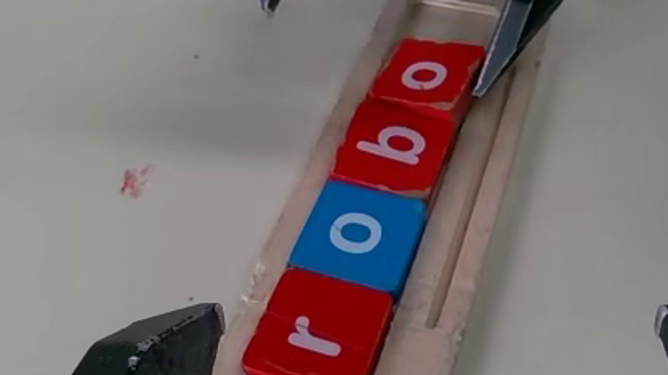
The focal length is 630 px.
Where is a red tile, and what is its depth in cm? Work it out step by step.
Location: (314, 345)
Edges: (263, 318), (378, 353)
Apparent span = √((378 - 263)² + (353 - 318)²) = 120 px
Physical span ≈ 3.1 cm
Distance = focal length × physical span / apparent span = 630 × 3.1 / 120 = 16.3 cm
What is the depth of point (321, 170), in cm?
19.3
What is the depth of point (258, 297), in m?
0.172
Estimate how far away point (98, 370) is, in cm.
7.1
